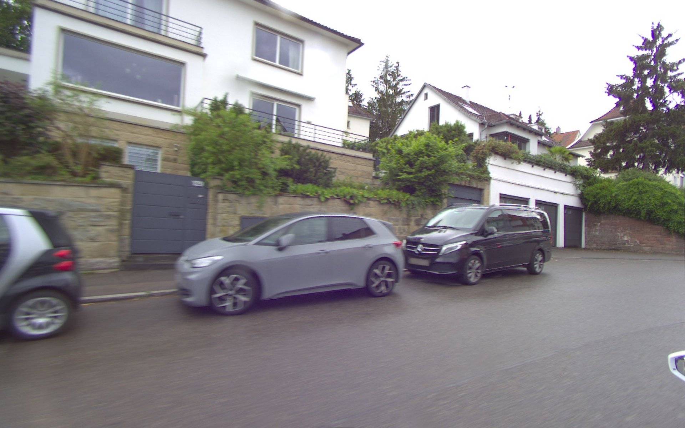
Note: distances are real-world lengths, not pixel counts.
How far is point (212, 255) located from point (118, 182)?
4807 mm

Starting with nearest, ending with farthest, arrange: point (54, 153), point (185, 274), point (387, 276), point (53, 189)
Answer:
point (185, 274) → point (387, 276) → point (53, 189) → point (54, 153)

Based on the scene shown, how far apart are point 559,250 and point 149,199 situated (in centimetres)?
1617

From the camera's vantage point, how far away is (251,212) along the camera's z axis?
987cm

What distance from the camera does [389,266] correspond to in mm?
6854

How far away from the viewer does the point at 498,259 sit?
8738mm

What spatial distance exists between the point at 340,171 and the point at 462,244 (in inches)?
333

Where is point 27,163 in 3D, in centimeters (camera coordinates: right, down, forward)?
(-676, -108, 748)

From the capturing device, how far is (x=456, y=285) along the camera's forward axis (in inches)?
306

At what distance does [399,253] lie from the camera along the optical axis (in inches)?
274

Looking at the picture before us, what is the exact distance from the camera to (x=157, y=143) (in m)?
12.8

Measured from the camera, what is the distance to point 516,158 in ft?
56.8

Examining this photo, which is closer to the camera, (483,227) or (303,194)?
(483,227)

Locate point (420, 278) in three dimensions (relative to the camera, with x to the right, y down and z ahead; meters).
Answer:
(1.79, 1.42, 8.33)

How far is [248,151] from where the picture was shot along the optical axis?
9.86m

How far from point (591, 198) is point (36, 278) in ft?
80.7

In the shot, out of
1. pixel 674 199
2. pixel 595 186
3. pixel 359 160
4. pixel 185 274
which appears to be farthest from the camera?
pixel 595 186

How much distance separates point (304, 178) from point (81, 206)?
609cm

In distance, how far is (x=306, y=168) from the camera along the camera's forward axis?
11929mm

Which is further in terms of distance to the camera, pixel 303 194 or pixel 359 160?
pixel 359 160

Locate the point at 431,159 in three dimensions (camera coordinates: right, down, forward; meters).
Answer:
(3.28, -2.07, 13.35)

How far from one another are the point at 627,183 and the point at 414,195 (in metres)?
14.2

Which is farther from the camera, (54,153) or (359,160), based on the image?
(359,160)
